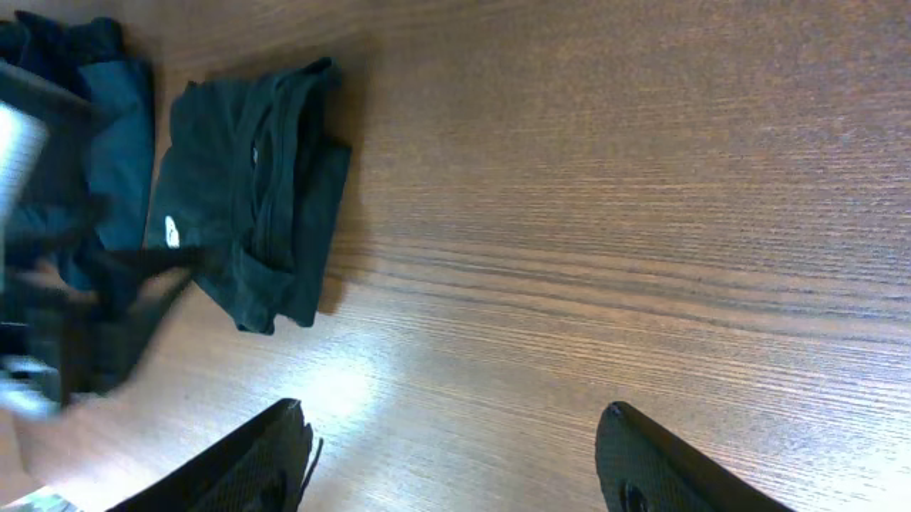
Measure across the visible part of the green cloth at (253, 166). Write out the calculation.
Physical size ≈ 17.6 cm
Edge pixels: (224, 308), (273, 74)
Size in the image = √((273 - 224)² + (308 - 74)²) = 239 px
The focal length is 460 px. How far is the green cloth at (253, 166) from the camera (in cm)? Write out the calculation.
Depth = focal length × physical size / size in the image = 460 × 17.6 / 239 = 33.9 cm
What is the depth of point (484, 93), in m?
0.270
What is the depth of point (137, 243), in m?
0.474
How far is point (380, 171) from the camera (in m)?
0.315
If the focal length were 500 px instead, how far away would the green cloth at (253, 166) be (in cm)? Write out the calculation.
Depth = focal length × physical size / size in the image = 500 × 17.6 / 239 = 36.8 cm
